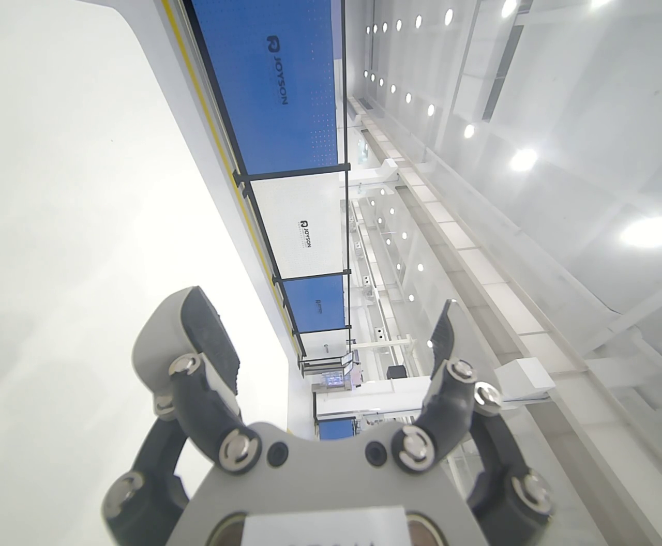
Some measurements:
In this picture, how far from the camera is the spot at pixel (578, 109)?
1) 9.9 feet
2) 21.6 feet
3) 4.5 feet
4) 47.3 feet
1
In this picture, how far from the camera is the spot at pixel (526, 47)?
1) 6.3 feet
2) 3.2 feet
3) 1.6 feet
4) 12.3 feet
4
In this picture, how far from the camera is the spot at pixel (378, 354)?
1) 19.9 feet
2) 41.8 feet
1
In this picture, how far from the camera is the spot at pixel (366, 24)?
1) 29.6 feet
2) 8.1 feet
3) 15.5 feet
4) 56.6 feet
1
In this picture, how far from the camera is the spot at pixel (311, 146)?
1) 12.1 feet
2) 6.9 feet
2
In this picture, how far from the camera is the spot at pixel (339, 142)?
1) 3.8 feet
2) 2.2 feet
3) 12.2 feet
4) 6.8 feet
4
